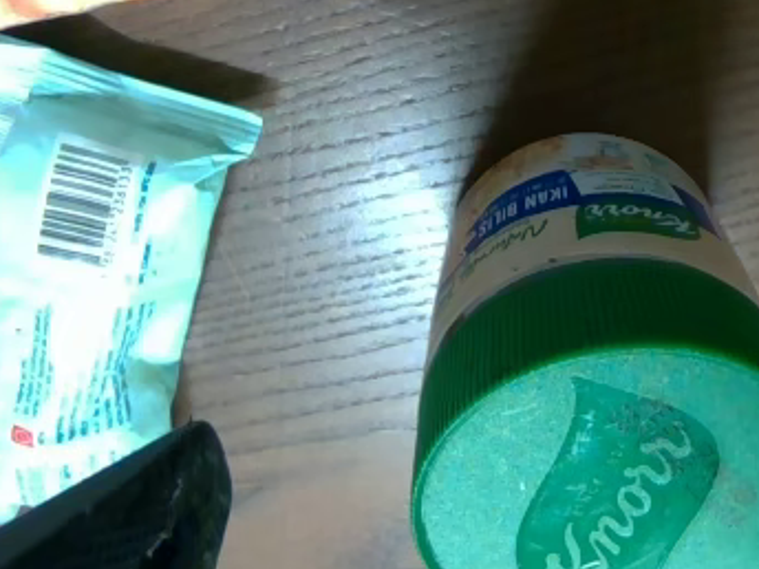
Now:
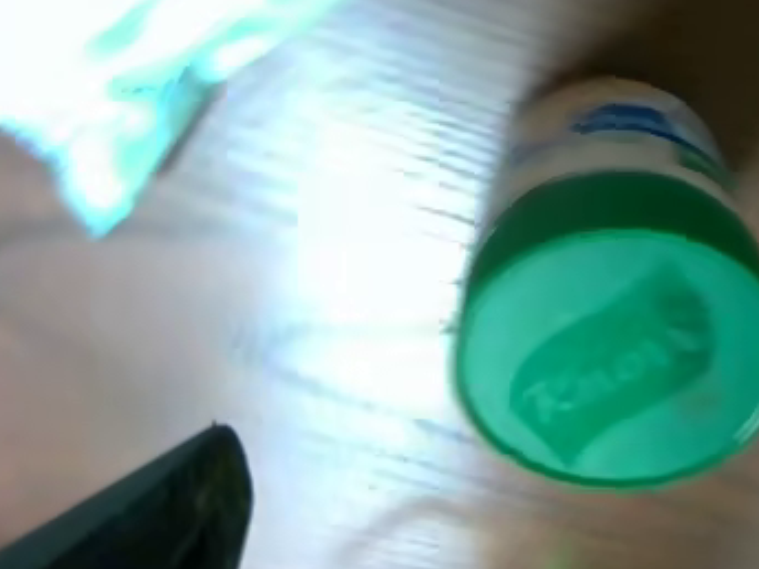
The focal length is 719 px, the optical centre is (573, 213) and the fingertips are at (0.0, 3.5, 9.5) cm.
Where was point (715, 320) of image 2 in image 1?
[695, 413]
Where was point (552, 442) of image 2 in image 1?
out of view
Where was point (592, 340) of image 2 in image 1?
[573, 493]
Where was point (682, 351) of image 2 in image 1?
[678, 460]
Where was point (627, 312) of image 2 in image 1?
[590, 448]
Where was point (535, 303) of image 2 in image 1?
[483, 484]
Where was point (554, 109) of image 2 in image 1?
[469, 221]
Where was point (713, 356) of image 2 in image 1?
[719, 447]
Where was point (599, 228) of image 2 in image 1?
[493, 384]
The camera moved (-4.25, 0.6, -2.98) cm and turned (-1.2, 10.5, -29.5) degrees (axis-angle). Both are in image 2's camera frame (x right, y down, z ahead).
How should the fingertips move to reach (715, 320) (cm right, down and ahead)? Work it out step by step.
In image 1: (695, 413)
Lens distortion: small
Corrected for the turn = (695, 413) rotated by (1.2, -10.5, 29.5) degrees = (458, 398)
Disparity in x = 458 − 715 = -257 px
Pixels from centre = 458 − 573 = -115 px
Depth = (focal length × move right − pixels from centre × move ahead) ÷ disparity = (719 × (-4.25) − (-115) × (-2.98)) ÷ (-257) = (-3055.75 − 342.7) ÷ (-257) = -3398.45 ÷ (-257) = 13.2 cm
Right of the camera = (x − centre x) × depth ÷ focal length = (715 − 573) × 13.2 ÷ 719 = 2.6 cm
Down from the camera = (y − centre y) × depth ÷ focal length = (320 − 213) × 13.2 ÷ 719 = 2.0 cm
Offset = (right, down, depth) − fingertips = (2.6, 2.0, 13.2) − (0.0, 3.5, 9.5) = (2.6, -1.5, 3.7) cm
Between the fingers? no
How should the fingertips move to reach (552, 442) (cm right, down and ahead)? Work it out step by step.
In image 1: out of view, so can't triangulate
Estimated depth ≈ 14.4 cm
Right of the camera = (x − centre x) × depth ÷ focal length = (552 − 573) × 14.4 ÷ 719 = -0.4 cm
Down from the camera = (y − centre y) × depth ÷ focal length = (442 − 213) × 14.4 ÷ 719 = 4.6 cm
Offset = (right, down, depth) − fingertips = (-0.4, 4.6, 14.4) − (0.0, 3.5, 9.5) = (-0.4, 1.1, 4.9) cm
Between the fingers? no
